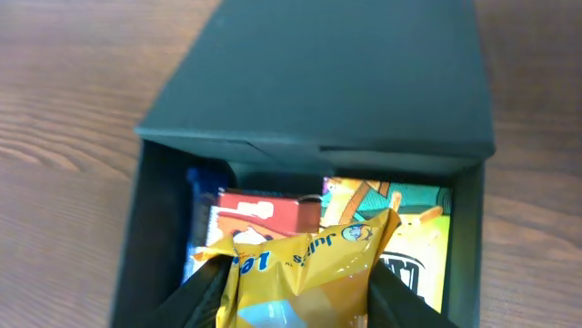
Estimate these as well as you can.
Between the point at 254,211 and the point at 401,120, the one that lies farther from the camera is the point at 254,211.
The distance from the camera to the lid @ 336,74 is 17.1 cm.
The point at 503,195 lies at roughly 19.2 cm from the camera.
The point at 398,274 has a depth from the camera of 17.0 cm.
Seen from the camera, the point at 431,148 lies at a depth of 13.7 cm.
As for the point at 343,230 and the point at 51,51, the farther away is the point at 51,51.
